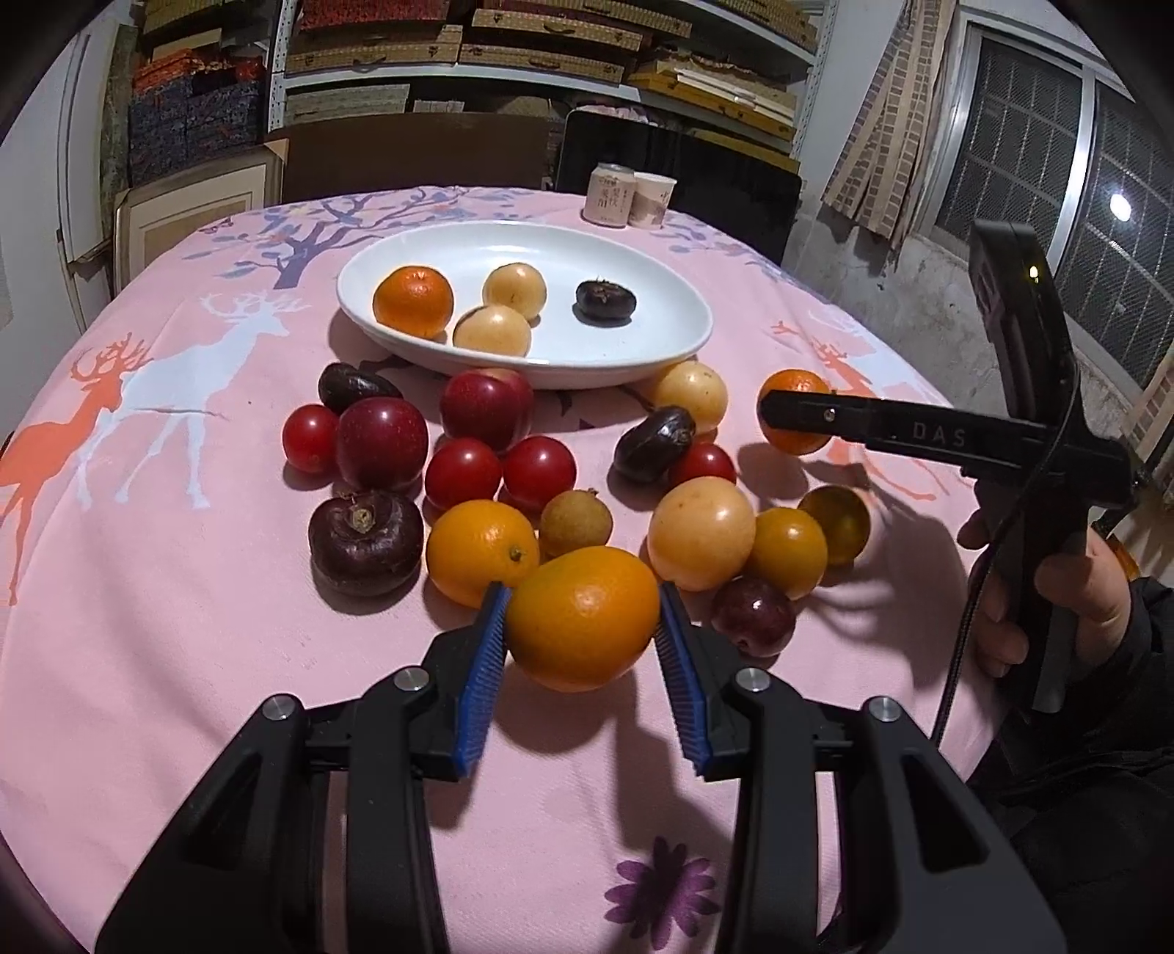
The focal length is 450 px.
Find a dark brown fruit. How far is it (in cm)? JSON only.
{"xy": [658, 442], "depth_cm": 18.3}
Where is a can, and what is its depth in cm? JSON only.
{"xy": [613, 183], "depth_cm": 51.8}
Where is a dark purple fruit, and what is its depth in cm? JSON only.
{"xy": [365, 538], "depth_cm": 13.4}
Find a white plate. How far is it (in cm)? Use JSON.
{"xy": [670, 323], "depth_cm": 31.0}
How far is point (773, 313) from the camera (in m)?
0.399
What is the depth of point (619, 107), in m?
1.139
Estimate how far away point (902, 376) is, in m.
0.383
